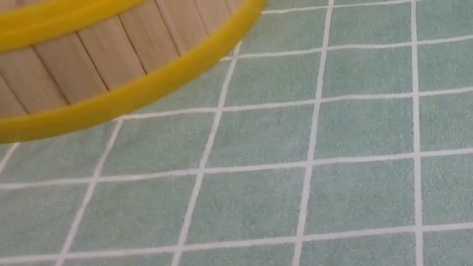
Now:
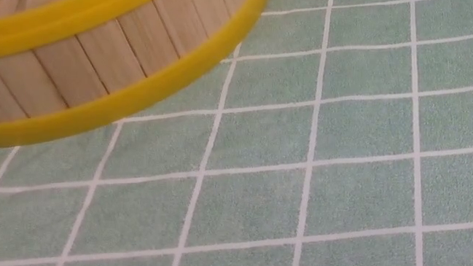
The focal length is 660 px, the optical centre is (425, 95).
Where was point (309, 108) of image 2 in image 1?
[309, 107]
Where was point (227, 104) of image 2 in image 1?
[227, 102]
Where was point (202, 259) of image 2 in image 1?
[202, 257]
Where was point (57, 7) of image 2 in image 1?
[59, 3]
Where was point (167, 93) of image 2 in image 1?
[167, 91]
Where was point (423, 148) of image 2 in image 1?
[423, 148]
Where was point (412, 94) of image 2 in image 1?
[413, 94]
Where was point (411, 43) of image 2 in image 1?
[412, 43]
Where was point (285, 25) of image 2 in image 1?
[286, 23]
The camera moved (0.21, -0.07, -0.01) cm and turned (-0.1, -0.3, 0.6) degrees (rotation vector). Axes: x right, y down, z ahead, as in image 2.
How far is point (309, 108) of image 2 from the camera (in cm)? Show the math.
Match in image 1: (309, 107)
Lens distortion: small
With the camera's turn undone = (309, 107) rotated by (0.1, 0.3, -0.6) degrees = (313, 107)
Shift in x = 313 - 309 = 4 px, too small to triangulate
Depth by eye ≈ 32.2 cm
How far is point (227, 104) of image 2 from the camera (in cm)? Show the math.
Match in image 1: (227, 102)
Lens distortion: small
With the camera's turn undone = (227, 102) rotated by (0.1, 0.3, -0.6) degrees = (231, 103)
Shift in x = 231 - 227 = 4 px, too small to triangulate
Depth by eye ≈ 32.9 cm
